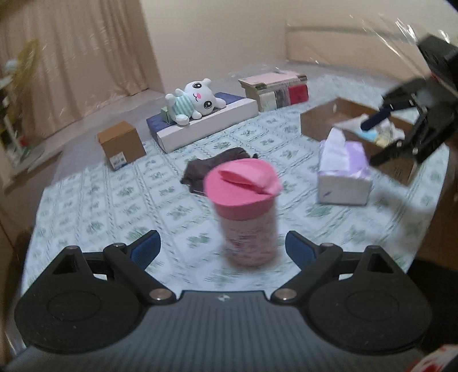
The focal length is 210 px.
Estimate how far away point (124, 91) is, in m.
1.790
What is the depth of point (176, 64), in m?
1.291
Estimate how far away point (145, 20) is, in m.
1.030
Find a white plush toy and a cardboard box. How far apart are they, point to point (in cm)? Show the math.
White plush toy: pixel (194, 102), depth ≈ 62.1 cm
Cardboard box: pixel (120, 141), depth ≈ 58.8 cm
Gap across the image ≈ 25.5 cm
Depth gap = 62.1 - 58.8 = 3.3 cm
Distance = √(gap across the image² + depth gap²) = √(25.5² + 3.3²) = 25.7 cm
